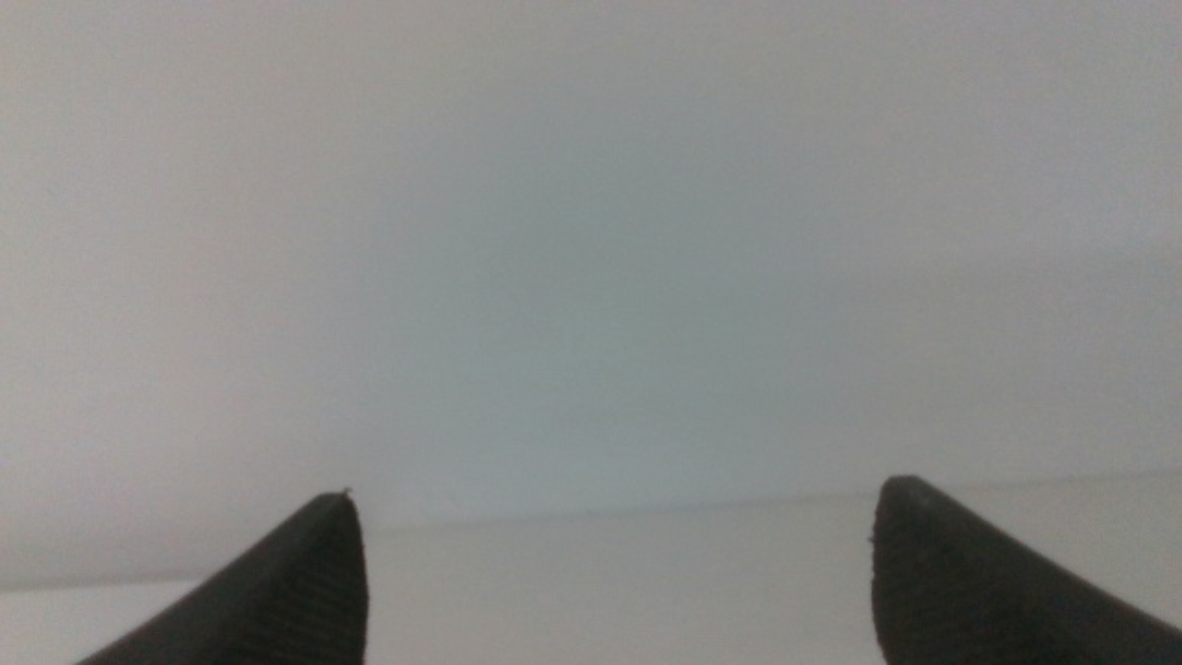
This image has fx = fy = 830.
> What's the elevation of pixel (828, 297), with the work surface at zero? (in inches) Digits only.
6.4
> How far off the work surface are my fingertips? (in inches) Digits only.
9.9
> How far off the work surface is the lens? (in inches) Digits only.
12.2
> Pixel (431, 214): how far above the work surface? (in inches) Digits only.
10.0
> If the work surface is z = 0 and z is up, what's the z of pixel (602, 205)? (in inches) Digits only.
9.8
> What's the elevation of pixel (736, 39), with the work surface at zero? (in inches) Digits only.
13.8
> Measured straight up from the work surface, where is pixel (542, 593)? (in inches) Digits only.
0.0
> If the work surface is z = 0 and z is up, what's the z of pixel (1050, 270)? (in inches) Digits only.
6.7
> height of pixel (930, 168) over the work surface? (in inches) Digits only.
9.9
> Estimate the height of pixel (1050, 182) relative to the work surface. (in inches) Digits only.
9.2
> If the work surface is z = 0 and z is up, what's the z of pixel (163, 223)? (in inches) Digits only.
10.4
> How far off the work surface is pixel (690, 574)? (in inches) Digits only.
0.0
